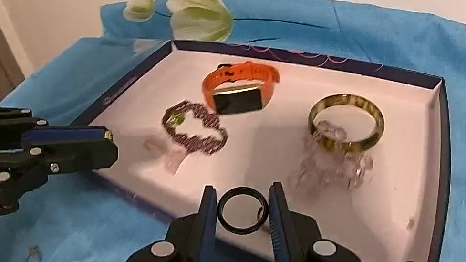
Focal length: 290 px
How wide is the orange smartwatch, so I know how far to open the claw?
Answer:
Approximately 6.4 centimeters
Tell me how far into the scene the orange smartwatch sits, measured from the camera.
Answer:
Approximately 24.8 centimeters
